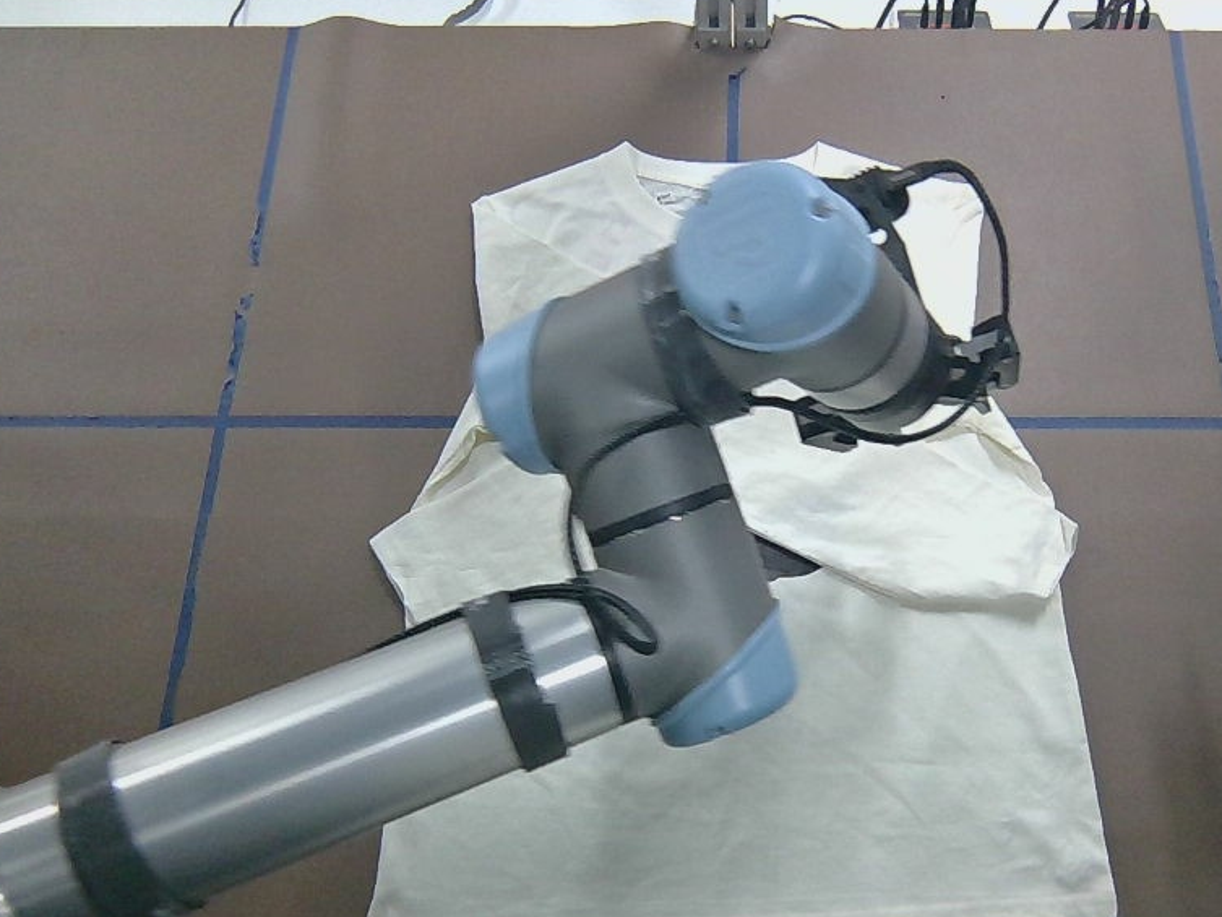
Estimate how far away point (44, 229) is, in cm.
95.9
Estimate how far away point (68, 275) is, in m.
0.937
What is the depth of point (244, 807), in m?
0.464
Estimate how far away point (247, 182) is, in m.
0.977
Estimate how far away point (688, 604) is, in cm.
51.3
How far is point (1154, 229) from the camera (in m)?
0.973
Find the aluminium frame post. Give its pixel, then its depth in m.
(732, 13), 0.991 m
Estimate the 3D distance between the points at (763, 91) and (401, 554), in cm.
52.4
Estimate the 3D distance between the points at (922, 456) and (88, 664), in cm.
63.6
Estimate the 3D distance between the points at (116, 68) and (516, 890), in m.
0.826
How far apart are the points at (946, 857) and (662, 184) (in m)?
0.600
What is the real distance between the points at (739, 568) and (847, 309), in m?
0.127
